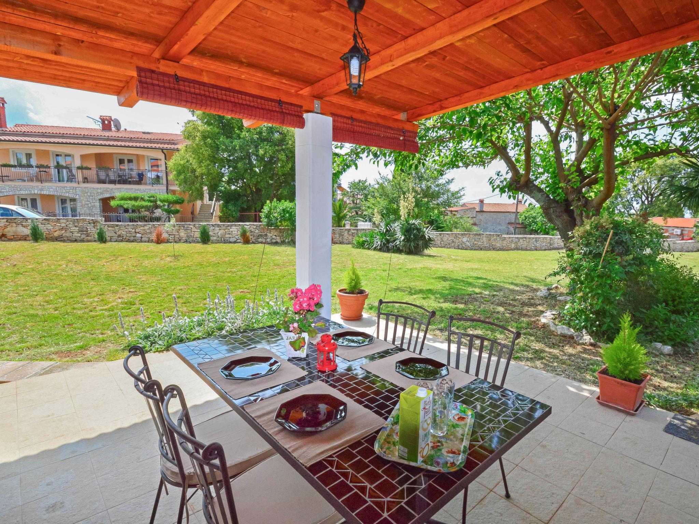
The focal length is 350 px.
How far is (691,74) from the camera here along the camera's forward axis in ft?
12.5

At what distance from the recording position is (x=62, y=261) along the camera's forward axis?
294 inches

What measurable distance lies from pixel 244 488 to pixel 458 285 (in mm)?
6696

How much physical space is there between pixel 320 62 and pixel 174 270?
6497 mm

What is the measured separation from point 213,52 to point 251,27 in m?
0.50

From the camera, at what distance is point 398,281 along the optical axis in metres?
7.66

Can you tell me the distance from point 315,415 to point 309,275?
2.13 meters

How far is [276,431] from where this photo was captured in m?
1.28

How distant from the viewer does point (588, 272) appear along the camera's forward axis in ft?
13.6

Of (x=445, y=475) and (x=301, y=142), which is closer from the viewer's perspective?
(x=445, y=475)

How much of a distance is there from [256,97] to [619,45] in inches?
103

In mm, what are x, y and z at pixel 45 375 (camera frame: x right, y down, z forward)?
(-2742, 1027, 3152)

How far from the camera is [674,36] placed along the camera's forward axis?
2137 millimetres

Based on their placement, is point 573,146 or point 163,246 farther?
point 163,246

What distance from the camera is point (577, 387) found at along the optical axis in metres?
3.05

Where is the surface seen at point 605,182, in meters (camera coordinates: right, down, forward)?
(3.27, -1.02, 4.46)

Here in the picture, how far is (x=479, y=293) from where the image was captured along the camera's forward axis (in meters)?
6.86

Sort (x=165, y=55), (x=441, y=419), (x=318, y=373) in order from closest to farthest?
(x=441, y=419) → (x=318, y=373) → (x=165, y=55)

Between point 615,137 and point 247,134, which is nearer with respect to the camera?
point 615,137

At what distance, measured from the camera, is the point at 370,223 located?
13.4 meters

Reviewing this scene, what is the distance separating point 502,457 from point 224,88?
316cm

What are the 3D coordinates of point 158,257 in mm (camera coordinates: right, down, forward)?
(-4620, -103, 8453)

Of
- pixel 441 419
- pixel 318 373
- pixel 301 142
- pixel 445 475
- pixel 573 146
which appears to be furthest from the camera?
pixel 573 146
